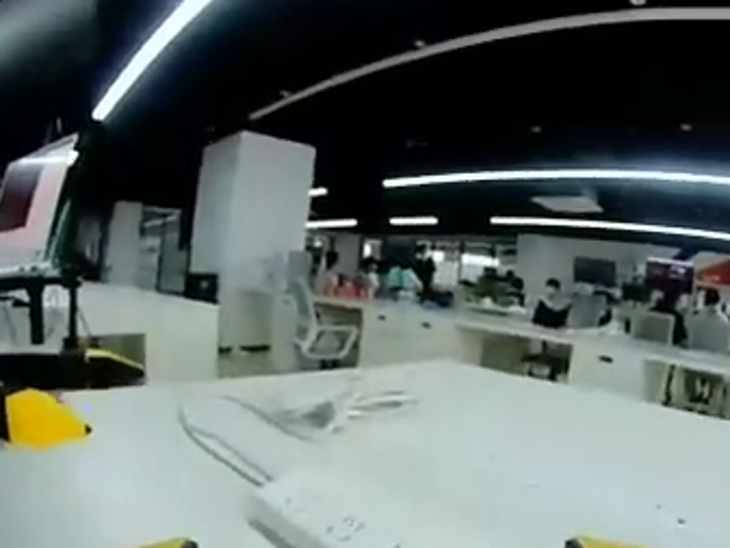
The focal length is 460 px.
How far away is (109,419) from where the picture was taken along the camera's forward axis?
502 mm

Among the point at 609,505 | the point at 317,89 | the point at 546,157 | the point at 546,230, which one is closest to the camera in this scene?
the point at 609,505

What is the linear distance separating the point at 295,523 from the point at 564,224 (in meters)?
5.259

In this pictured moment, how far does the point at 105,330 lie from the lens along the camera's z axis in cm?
191.3

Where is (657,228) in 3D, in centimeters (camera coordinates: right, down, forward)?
(328.5, -64.6, 445.3)

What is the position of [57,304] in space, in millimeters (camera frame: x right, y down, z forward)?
(-1335, 75, 1672)

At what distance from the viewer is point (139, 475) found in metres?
0.365

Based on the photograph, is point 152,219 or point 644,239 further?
point 152,219

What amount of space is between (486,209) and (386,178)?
1.185 m

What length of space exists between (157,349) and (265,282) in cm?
268.9

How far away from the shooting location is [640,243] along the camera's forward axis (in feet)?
14.997

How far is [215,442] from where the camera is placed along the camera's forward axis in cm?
46.6

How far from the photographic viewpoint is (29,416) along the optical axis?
184mm

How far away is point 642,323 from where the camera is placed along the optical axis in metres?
3.475

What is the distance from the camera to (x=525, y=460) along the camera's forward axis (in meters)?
0.482

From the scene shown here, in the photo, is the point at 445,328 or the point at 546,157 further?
the point at 546,157

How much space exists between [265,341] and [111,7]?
346.0 cm

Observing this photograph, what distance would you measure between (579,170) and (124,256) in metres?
5.371

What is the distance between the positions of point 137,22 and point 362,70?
1.838 metres

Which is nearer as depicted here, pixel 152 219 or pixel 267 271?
pixel 267 271

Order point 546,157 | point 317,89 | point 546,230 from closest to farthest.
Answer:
point 317,89
point 546,157
point 546,230

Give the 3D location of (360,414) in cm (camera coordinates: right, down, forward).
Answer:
(-0.7, 19.2, 60.8)

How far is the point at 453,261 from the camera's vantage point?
4.966 meters
